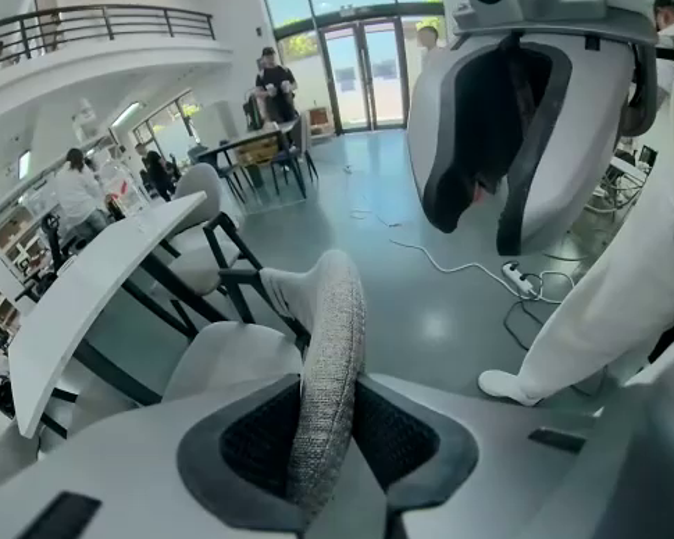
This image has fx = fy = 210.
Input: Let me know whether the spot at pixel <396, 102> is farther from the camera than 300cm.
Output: yep
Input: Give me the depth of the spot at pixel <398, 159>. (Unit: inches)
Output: It's roughly 104.1in from the lens.
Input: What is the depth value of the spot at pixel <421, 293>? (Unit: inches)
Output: It's roughly 42.4in from the lens.
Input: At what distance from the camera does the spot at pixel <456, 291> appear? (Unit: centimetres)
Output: I'd say 104.4cm.
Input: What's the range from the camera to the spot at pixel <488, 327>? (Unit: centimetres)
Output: Approximately 86.6cm.
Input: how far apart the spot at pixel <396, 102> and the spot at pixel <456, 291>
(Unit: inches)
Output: ~186.3in
